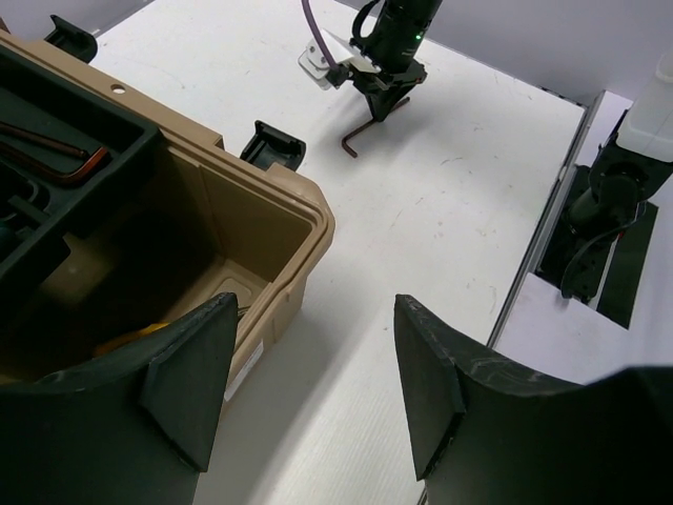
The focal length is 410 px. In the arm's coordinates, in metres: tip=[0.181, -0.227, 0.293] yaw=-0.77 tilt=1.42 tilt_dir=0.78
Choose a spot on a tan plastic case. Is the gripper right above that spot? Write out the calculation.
Tan plastic case: at (248, 231)
Where the gripper would land: (296, 425)
Gap right in the image ≈ -0.052 m
Gap up in the image ≈ 0.150 m
Image right, in the arm's axes = (cos(yaw), sin(yaw)) = (cos(-0.77), sin(-0.77)) = (0.718, -0.696)
Image up, in the arm's axes = (-sin(yaw), cos(yaw)) = (0.696, 0.718)
Move = gap right × image right + gap up × image up = -0.052 × (0.718, -0.696) + 0.150 × (0.696, 0.718) = (0.067, 0.144) m
Target = tip + move = (0.181, -0.227) + (0.067, 0.144) = (0.248, -0.083) m
Length of the move = √(0.067² + 0.144²) = 0.159 m
Lined up (within 0.02 m)? 0.159 ≥ 0.02, so no
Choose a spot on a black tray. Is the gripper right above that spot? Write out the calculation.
Black tray: at (40, 102)
Where the gripper would land: (296, 425)
Gap right in the image ≈ -0.248 m
Gap up in the image ≈ 0.249 m
Image right, in the arm's axes = (cos(yaw), sin(yaw)) = (cos(-0.77), sin(-0.77)) = (0.718, -0.696)
Image up, in the arm's axes = (-sin(yaw), cos(yaw)) = (0.696, 0.718)
Move = gap right × image right + gap up × image up = -0.248 × (0.718, -0.696) + 0.249 × (0.696, 0.718) = (-0.005, 0.351) m
Target = tip + move = (0.181, -0.227) + (-0.005, 0.351) = (0.176, 0.124) m
Length of the move = √((-0.005)² + 0.351²) = 0.351 m
Lined up (within 0.02 m)? 0.351 ≥ 0.02, so no
